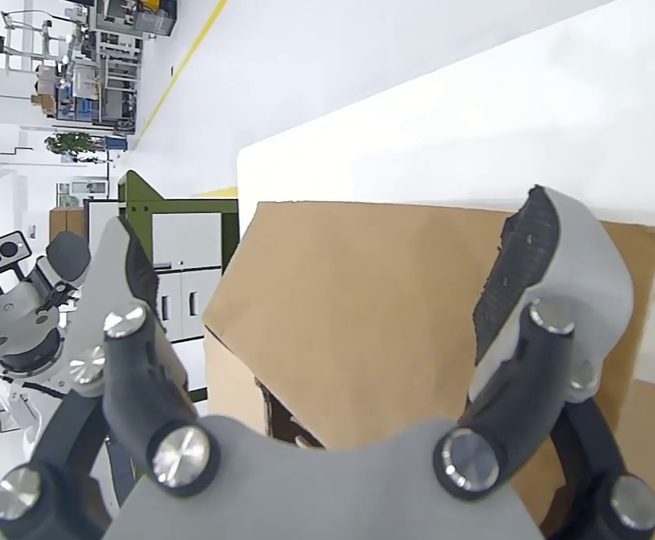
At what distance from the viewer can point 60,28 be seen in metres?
4.589

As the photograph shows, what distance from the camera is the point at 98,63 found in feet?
14.623

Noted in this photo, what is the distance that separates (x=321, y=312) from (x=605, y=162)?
0.178m

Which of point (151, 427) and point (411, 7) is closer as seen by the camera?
point (151, 427)

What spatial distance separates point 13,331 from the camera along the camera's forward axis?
1.269 feet

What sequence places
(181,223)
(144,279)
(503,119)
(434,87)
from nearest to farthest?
(144,279) → (503,119) → (434,87) → (181,223)

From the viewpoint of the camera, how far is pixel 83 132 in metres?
5.188

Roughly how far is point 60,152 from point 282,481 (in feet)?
22.091

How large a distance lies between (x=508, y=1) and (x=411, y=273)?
3.201 feet

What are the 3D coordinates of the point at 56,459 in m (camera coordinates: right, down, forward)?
(-0.049, 0.034, 0.074)

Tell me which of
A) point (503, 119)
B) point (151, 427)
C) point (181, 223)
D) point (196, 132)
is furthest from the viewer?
point (196, 132)

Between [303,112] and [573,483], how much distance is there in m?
1.725

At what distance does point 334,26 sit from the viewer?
137.7cm

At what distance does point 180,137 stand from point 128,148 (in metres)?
2.734

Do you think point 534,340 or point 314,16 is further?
point 314,16

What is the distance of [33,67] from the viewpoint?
16.054 feet

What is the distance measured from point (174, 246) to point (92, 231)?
0.342m

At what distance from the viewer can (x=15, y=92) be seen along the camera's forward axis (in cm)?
483.4

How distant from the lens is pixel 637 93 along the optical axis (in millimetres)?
170

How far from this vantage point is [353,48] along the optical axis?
129.5 centimetres

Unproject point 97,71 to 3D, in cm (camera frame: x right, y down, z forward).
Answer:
(-304.1, -254.4, 458.9)

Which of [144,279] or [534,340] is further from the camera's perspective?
[144,279]

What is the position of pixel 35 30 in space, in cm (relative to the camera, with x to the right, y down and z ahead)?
(-404.9, -321.5, 463.0)
